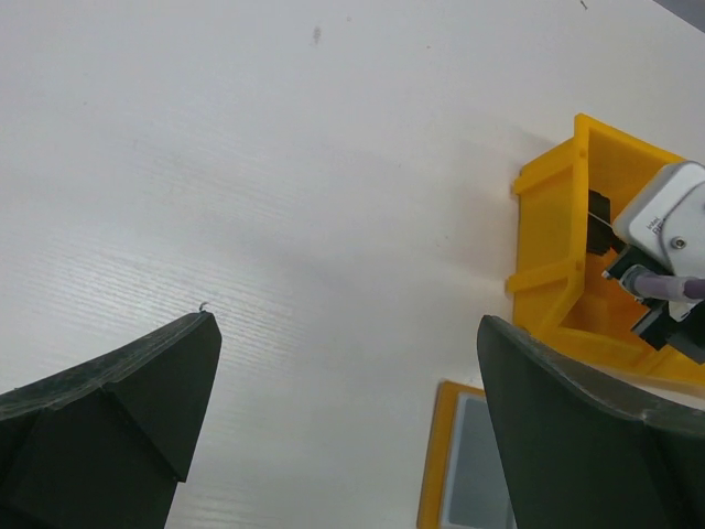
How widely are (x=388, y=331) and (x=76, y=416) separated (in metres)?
0.278

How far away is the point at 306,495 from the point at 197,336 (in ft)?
0.689

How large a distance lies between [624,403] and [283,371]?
257mm

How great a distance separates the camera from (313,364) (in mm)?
321

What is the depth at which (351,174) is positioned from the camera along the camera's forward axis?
0.365m

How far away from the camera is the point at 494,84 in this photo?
43.8 centimetres

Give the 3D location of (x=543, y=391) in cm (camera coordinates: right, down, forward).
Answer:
(3.7, 2.5, 9.2)

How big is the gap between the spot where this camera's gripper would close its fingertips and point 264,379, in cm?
17.7

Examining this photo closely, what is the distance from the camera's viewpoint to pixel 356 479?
1.027ft

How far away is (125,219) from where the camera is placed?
302 millimetres

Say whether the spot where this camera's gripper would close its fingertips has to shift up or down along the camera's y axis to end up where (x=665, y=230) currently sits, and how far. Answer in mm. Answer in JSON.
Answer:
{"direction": "up", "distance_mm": 33}

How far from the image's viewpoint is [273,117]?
1.160 feet

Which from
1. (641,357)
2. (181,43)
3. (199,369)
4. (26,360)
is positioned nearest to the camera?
(199,369)

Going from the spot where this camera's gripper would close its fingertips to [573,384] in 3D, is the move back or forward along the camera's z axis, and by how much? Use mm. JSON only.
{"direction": "back", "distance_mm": 63}

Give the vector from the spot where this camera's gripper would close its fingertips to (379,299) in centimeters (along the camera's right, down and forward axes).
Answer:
(2.2, 0.7, 20.0)

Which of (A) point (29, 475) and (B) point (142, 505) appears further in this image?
(B) point (142, 505)

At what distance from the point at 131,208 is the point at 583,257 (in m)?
0.297

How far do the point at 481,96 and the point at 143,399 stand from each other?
40.8 centimetres

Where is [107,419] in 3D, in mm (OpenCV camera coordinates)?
(-45, 28, 87)

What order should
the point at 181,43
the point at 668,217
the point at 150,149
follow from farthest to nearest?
the point at 181,43
the point at 150,149
the point at 668,217

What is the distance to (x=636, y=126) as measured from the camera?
1.626ft

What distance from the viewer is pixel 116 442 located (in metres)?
0.090

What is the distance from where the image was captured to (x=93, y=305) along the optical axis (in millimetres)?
284

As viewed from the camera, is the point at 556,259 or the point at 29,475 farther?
the point at 556,259

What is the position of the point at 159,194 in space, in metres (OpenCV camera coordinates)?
(-0.126, -0.045, 0.313)

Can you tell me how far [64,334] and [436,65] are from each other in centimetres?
35.3
